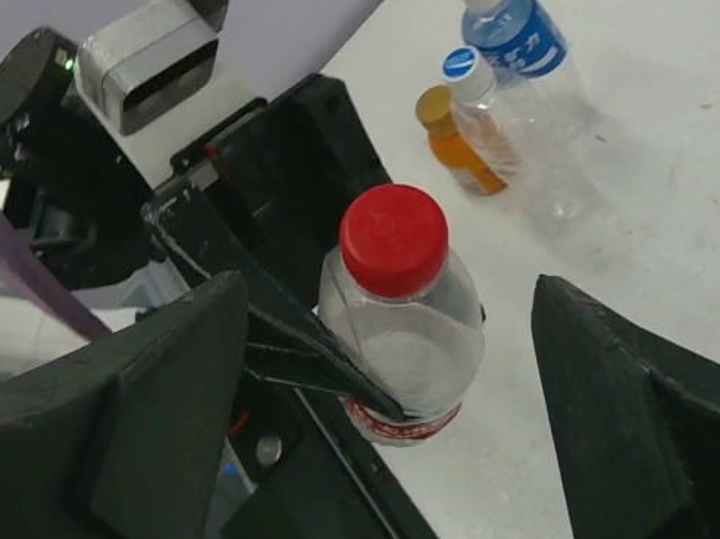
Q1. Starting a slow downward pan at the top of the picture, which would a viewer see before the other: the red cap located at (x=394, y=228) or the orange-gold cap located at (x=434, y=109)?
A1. the orange-gold cap

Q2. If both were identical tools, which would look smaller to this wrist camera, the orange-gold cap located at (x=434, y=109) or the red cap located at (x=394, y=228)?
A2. the orange-gold cap

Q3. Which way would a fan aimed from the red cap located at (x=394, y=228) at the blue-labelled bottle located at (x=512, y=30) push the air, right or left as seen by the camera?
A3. right

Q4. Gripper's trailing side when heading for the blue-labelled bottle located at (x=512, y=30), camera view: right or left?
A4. left

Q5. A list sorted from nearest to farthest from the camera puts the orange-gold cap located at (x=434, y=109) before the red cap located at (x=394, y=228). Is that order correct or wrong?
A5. wrong

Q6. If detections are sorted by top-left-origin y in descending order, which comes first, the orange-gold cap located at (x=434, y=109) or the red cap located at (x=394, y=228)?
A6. the red cap

